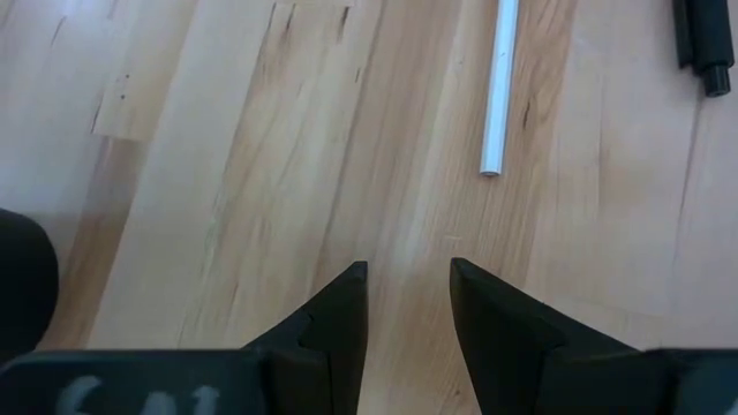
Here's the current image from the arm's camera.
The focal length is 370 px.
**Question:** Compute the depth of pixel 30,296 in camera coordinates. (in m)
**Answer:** Approximately 0.165 meters.

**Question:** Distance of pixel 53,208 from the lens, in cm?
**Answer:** Approximately 18.9 centimeters.

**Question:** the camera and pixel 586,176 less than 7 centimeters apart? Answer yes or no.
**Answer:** No.

